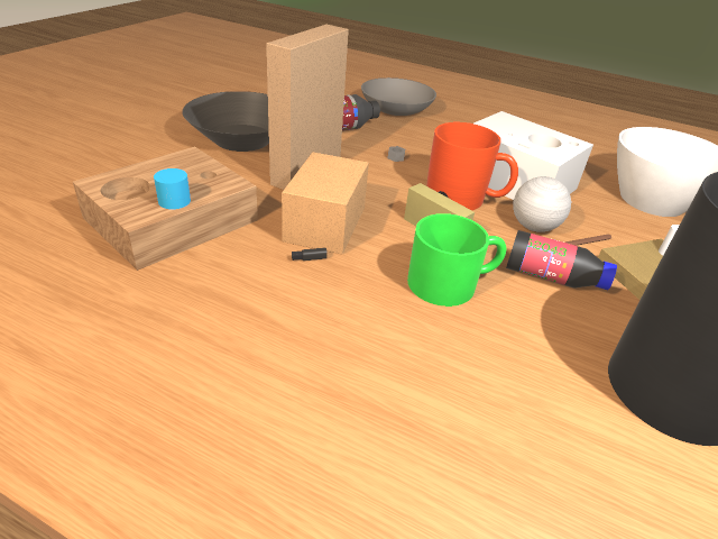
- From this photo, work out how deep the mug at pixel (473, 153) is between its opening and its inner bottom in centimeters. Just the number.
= 9.1
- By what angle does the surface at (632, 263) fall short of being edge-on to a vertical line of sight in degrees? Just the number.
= 90
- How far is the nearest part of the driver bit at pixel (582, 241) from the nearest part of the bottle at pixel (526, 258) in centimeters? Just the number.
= 5.4
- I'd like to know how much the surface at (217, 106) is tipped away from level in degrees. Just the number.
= 48
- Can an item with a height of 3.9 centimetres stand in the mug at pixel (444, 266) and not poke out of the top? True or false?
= true
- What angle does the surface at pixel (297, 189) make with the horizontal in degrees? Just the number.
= 2
